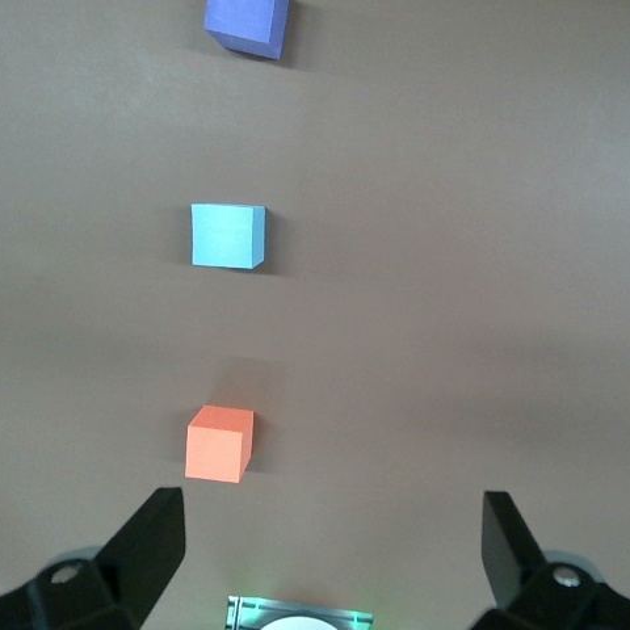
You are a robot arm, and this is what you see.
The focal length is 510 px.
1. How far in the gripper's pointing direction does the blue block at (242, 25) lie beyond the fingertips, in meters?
0.329 m
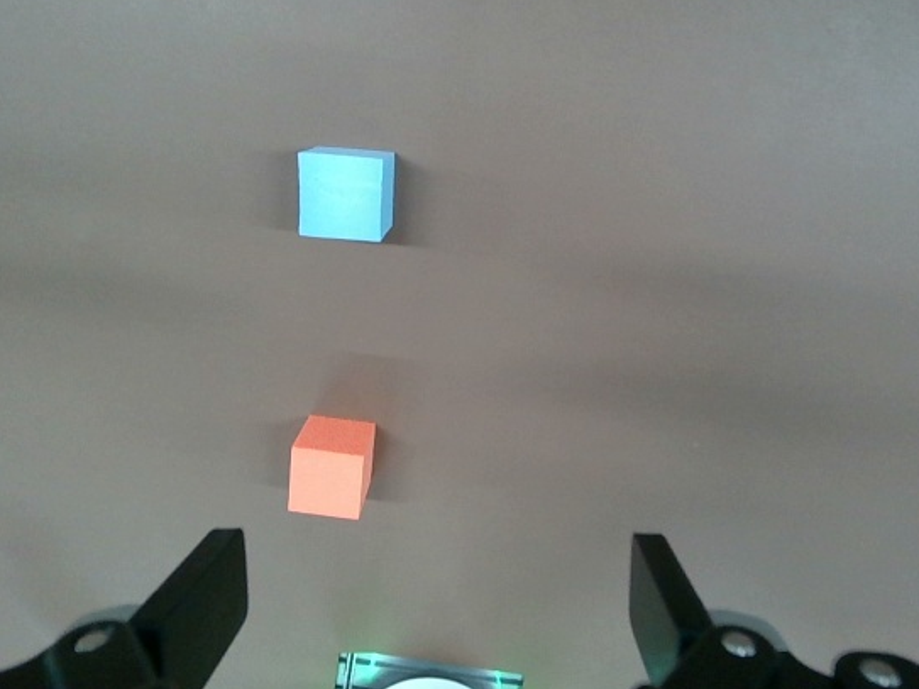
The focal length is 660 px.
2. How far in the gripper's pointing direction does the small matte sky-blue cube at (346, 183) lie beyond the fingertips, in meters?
0.320 m
